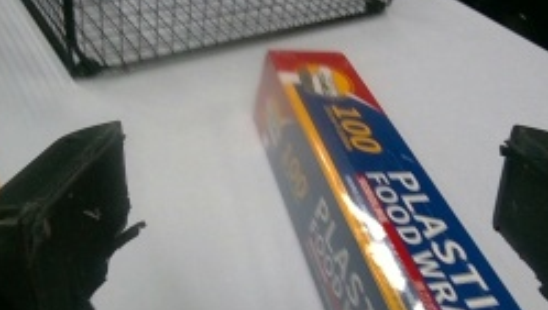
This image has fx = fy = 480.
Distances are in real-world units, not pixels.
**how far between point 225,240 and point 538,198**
It comes to 18cm.

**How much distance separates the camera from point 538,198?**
8cm.

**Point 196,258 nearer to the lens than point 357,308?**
No

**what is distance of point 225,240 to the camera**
25cm, roughly.

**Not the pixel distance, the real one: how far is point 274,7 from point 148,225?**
28cm or so.

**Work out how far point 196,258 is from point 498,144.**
The distance is about 24cm.

